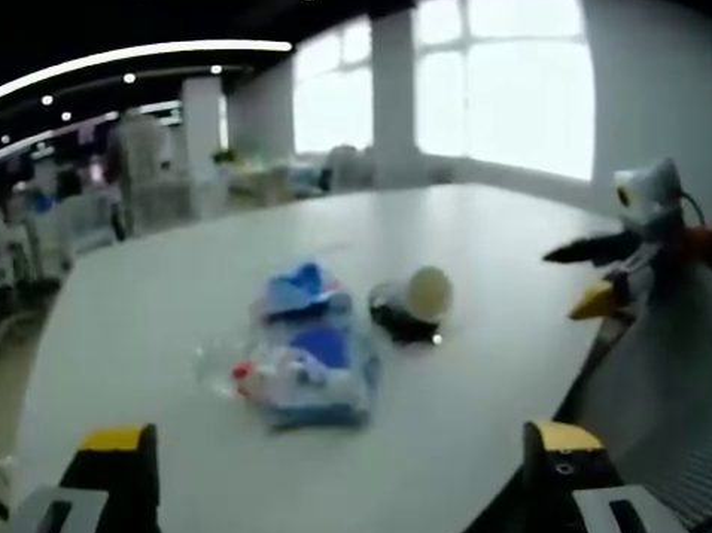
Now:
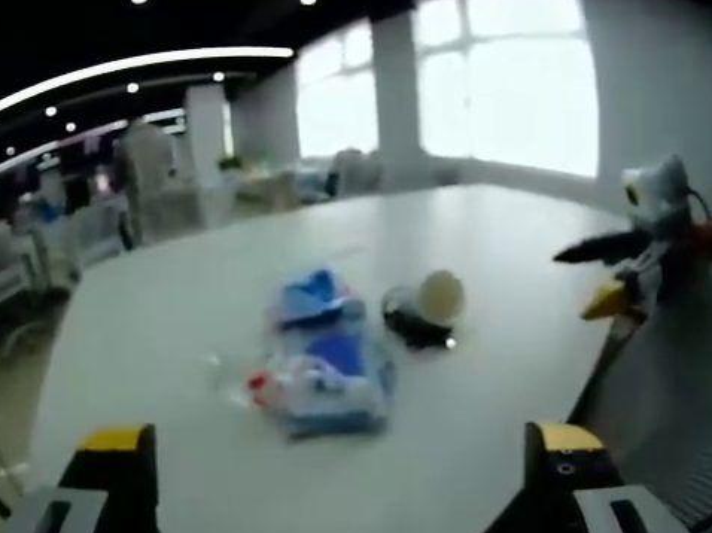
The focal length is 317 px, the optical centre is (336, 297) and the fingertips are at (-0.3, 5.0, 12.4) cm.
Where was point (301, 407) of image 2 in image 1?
[284, 398]
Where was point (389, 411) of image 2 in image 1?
[372, 405]
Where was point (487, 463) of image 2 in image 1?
[473, 461]
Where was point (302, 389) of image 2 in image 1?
[285, 380]
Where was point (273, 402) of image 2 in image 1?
[256, 393]
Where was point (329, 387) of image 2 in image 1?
[313, 380]
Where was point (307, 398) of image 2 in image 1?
[290, 389]
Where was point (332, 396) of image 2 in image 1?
[315, 389]
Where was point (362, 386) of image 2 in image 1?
[345, 379]
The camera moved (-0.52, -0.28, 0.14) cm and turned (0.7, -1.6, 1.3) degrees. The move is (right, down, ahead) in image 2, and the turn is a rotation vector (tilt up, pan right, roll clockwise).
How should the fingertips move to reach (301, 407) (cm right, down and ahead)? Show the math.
In image 1: (284, 398)
Lens distortion: small
Corrected for the turn = (284, 398) rotated by (-0.7, 1.6, -1.3) degrees = (295, 403)
Parallax in x = 295 - 301 = -6 px, too small to triangulate
Depth by eye ≈ 28.6 cm
Right of the camera ≈ -3.3 cm
Down from the camera ≈ 10.4 cm
From the fingertips = (right, down, depth) - fingertips = (-3.3, 10.4, 28.6) - (-0.3, 5.0, 12.4) = (-3.0, 5.4, 16.2) cm
Would closing now pinch that exact spot? no
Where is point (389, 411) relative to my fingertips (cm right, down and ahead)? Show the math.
In image 1: (372, 405)
Lens distortion: small
Corrected for the turn = (372, 405) rotated by (-0.7, 1.6, -1.3) degrees = (384, 409)
Parallax in x = 384 - 389 = -5 px, too small to triangulate
Depth by eye ≈ 30.7 cm
Right of the camera ≈ 5.5 cm
Down from the camera ≈ 11.7 cm
From the fingertips = (right, down, depth) - fingertips = (5.5, 11.7, 30.7) - (-0.3, 5.0, 12.4) = (5.8, 6.7, 18.3) cm
Would closing now pinch that exact spot? no
